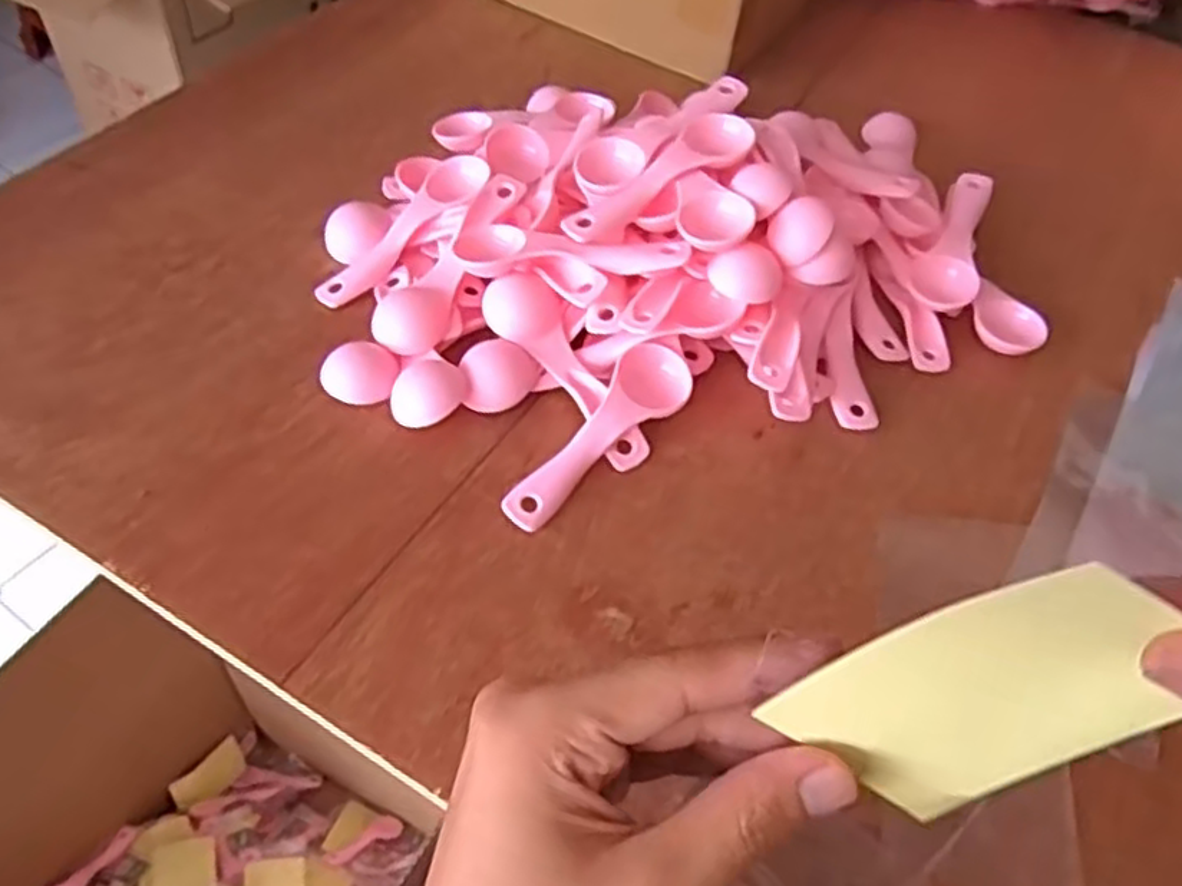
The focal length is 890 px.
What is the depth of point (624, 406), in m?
0.395
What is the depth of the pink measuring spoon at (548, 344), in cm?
42.4
